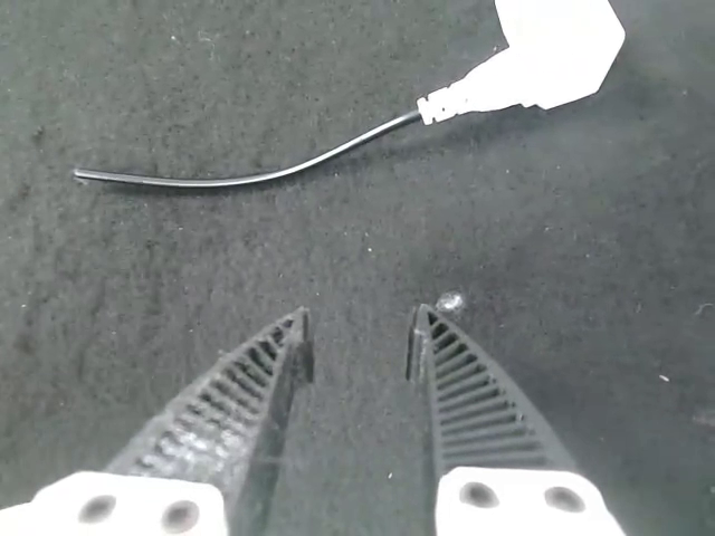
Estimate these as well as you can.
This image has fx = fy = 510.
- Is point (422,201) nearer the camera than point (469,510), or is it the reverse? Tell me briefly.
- That's point (469,510).
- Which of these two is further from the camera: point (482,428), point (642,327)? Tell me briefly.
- Point (642,327), by depth.
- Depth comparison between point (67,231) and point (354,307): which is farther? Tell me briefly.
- Point (67,231), it's more distant.
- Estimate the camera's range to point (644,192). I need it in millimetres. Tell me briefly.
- 158 millimetres, roughly.
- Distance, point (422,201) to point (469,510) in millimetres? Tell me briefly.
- 111 millimetres or so.
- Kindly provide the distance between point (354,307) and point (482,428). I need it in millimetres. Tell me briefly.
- Around 79 millimetres, point to point.
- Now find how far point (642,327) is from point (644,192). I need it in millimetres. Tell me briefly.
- ~42 millimetres
